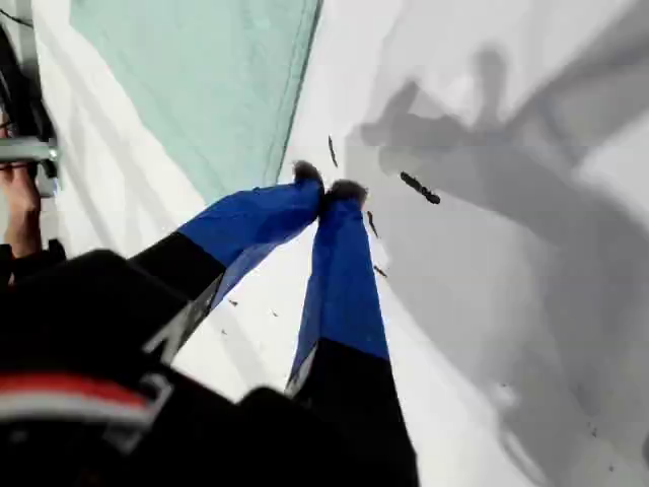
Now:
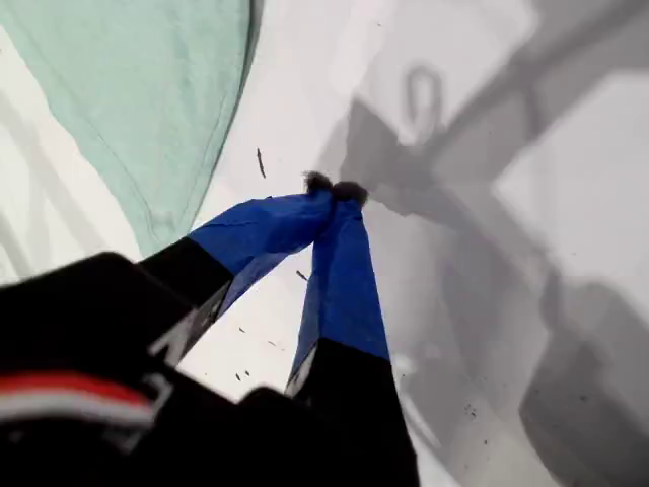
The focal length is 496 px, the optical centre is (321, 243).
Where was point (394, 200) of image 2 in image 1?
[468, 188]
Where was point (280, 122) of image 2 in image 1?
[337, 109]
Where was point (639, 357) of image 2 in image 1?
out of view
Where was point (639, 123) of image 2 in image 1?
out of view
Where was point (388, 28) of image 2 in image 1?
out of view
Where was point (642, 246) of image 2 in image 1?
out of view
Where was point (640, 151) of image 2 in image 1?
out of view
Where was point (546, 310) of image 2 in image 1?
out of view
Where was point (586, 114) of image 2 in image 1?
out of view
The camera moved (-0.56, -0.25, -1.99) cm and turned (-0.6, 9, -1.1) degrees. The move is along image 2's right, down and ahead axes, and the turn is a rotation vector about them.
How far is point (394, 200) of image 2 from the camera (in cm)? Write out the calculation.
In image 1: (468, 188)
Lens distortion: small
Without the rotation = (468, 188) rotated by (0.6, -9, 1.1) degrees = (388, 187)
Disparity in y = 187 - 200 = -13 px
Pixels from centre = 187 - 243 = -56 px
Depth = (focal length * move down - pixels from centre * move ahead) / disparity = (496 * (-0.25) - (-56) * (-1.99)) / (-13) = (-124 - 111.44) / (-13) = -235.44 / (-13) = 18.1 cm
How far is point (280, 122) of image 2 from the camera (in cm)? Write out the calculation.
In image 1: (337, 109)
Lens distortion: small
Without the rotation = (337, 109) rotated by (0.6, -9, 1.1) degrees = (261, 102)
Disparity in y = 102 - 122 = -20 px
Pixels from centre = 102 - 243 = -141 px
Depth = (focal length * move down - pixels from centre * move ahead) / disparity = (496 * (-0.25) - (-141) * (-1.99)) / (-20) = (-124 - 280.59) / (-20) = -404.59 / (-20) = 20.2 cm
